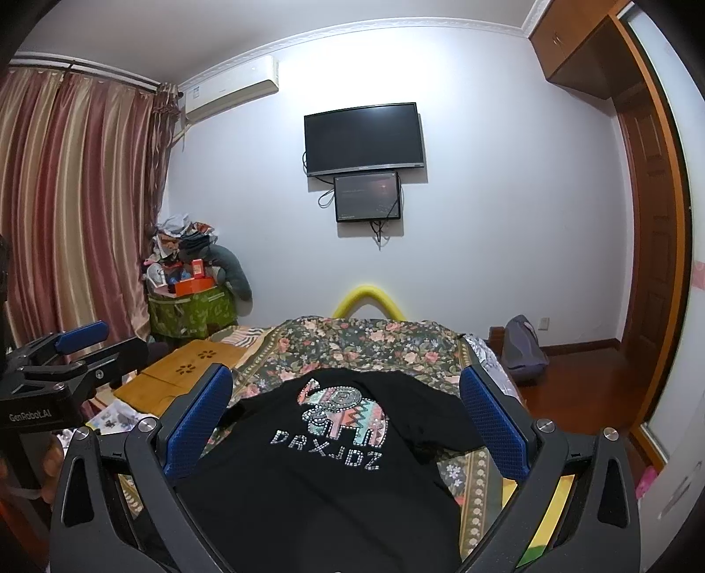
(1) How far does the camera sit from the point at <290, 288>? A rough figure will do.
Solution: Somewhere near 1.9 metres.
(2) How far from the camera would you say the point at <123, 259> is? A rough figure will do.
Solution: It's about 1.5 metres away.
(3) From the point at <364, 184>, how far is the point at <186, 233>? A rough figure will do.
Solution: Looks like 1.3 metres.
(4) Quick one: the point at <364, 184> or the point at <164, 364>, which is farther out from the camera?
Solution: The point at <364, 184> is the more distant one.
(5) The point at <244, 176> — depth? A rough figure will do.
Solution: Roughly 1.7 metres from the viewpoint.
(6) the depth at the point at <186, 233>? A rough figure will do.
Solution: The depth is 1.7 metres.
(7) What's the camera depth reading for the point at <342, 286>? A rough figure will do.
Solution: Its depth is about 1.8 metres.
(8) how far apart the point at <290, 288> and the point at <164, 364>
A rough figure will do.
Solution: I get 1.1 metres.
